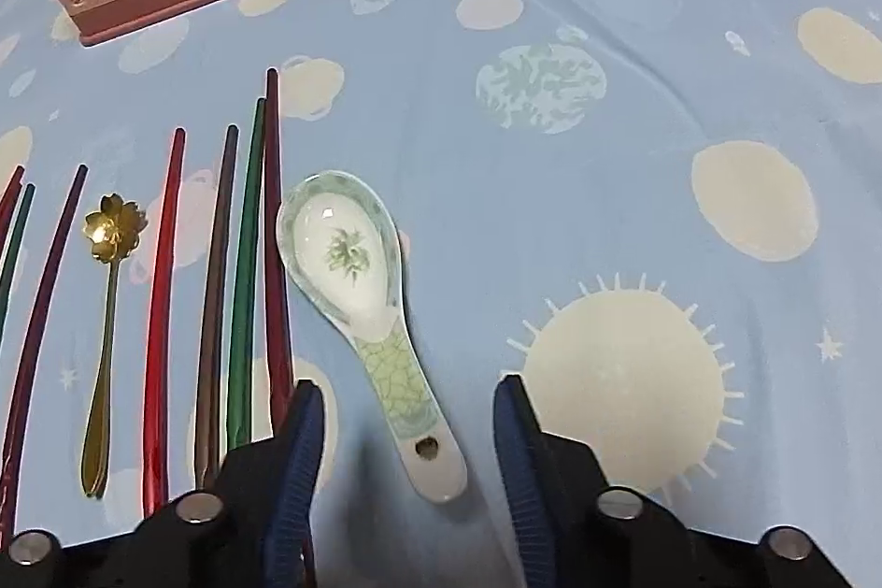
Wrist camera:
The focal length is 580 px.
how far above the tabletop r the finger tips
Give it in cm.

3.1 cm

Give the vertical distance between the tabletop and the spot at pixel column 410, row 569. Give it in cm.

0.0 cm

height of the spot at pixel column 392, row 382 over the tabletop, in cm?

1.6 cm

